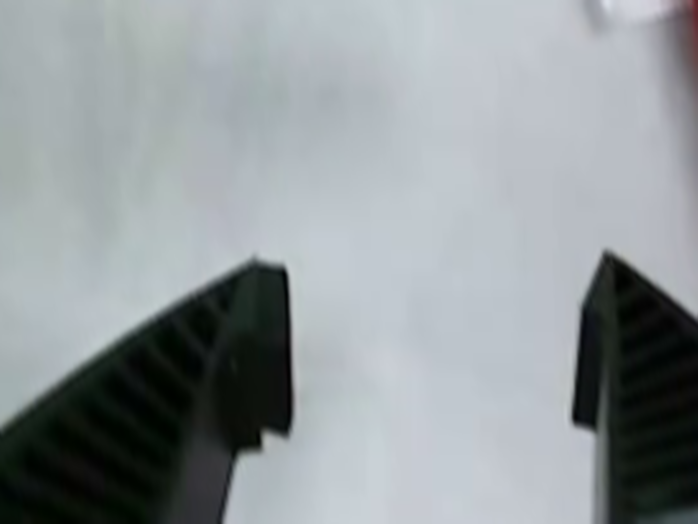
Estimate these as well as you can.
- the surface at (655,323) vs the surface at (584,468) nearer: The surface at (655,323)
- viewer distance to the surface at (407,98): 176 mm
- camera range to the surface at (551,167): 176 mm
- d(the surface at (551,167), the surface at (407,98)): 24 mm
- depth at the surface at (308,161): 176 mm
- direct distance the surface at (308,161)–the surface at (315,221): 9 mm
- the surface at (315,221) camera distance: 177 mm
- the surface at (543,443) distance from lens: 179 mm
